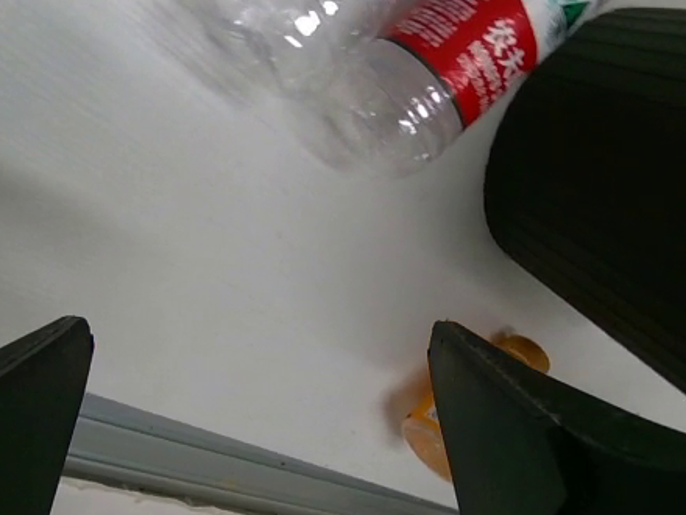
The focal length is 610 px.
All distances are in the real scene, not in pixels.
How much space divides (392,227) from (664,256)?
14.7 cm

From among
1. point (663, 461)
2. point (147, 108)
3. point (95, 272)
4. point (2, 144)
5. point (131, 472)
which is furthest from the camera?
point (131, 472)

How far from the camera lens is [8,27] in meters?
0.228

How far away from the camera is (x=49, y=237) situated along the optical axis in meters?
0.276

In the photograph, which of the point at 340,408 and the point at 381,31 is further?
the point at 340,408

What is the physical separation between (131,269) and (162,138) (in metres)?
0.070

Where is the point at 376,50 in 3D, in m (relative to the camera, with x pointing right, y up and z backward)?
(0.015, 0.096, -0.288)

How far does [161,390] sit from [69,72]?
18.9 centimetres

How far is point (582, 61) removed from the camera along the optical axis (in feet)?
1.180

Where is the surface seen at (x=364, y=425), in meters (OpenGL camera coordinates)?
(0.015, -0.126, -0.464)

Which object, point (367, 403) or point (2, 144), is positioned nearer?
point (2, 144)

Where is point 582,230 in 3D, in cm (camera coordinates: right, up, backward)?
(12.7, 1.4, -34.1)

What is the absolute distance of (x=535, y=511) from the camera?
0.091 m

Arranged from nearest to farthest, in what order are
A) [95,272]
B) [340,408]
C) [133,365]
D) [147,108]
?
1. [147,108]
2. [95,272]
3. [133,365]
4. [340,408]

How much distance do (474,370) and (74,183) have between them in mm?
219

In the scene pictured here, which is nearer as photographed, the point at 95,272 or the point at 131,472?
the point at 95,272

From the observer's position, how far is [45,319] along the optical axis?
0.294 meters

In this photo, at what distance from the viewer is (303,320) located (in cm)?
38.2

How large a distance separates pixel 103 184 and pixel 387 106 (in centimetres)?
13.6

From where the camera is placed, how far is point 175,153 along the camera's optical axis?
0.289m

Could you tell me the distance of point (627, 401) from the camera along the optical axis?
0.667 metres

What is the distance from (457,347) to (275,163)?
0.211 metres

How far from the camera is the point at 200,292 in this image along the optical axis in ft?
1.092
